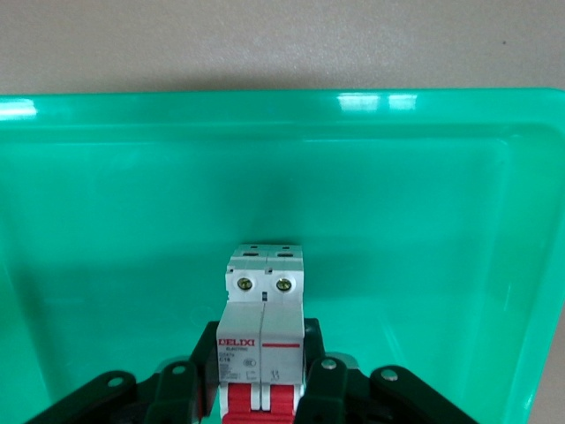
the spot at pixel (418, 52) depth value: 16.2 centimeters
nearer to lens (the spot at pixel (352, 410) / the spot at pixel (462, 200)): The spot at pixel (352, 410)
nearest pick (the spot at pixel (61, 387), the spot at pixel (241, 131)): The spot at pixel (241, 131)
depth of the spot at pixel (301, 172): 18.1 centimeters
